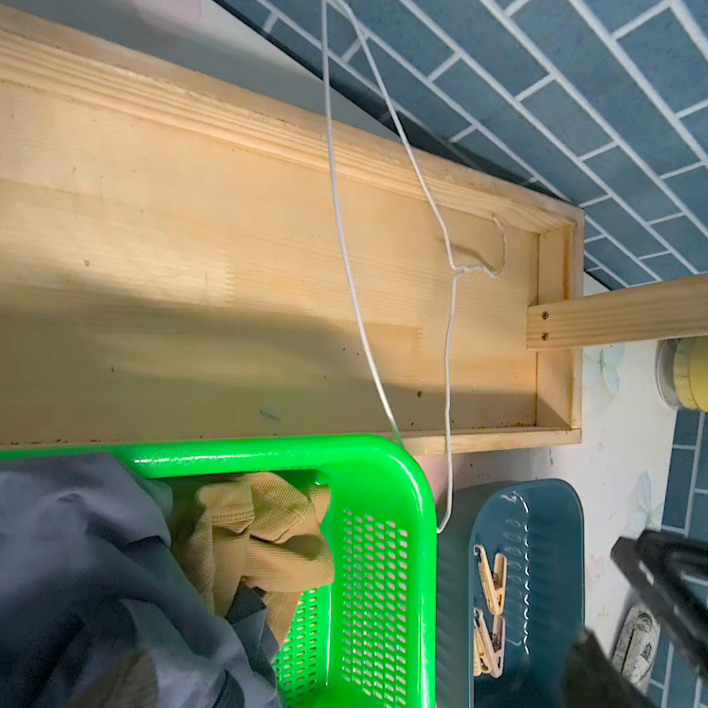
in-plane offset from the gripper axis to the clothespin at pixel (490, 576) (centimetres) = 14.1 right / 30.0 down
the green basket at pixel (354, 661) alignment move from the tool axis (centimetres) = 0.1 left / 26.5 down
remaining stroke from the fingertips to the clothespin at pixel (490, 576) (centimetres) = 29.3
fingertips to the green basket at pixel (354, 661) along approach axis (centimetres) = 18.1
